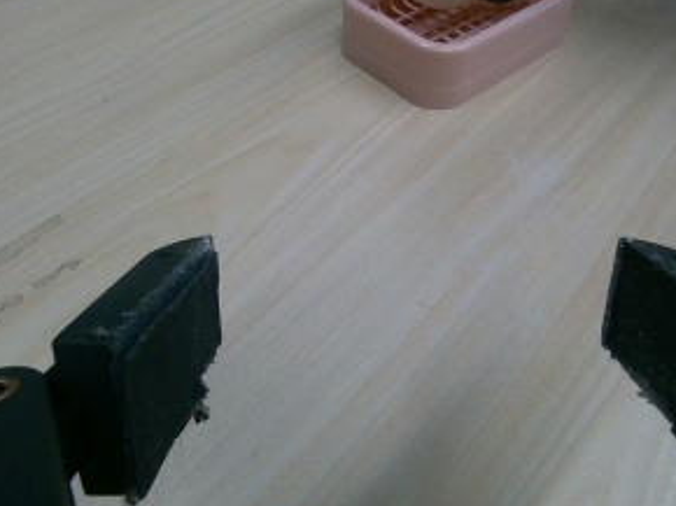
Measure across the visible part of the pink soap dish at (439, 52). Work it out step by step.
Actual size ≈ 13.0 cm
Opposite edges: (343, 46), (564, 31)
Size in the image = √((564 − 343)² + (46 − 31)²) = 222 px
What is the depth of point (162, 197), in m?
0.229
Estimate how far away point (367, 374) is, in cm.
18.2
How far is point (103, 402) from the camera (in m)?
0.065
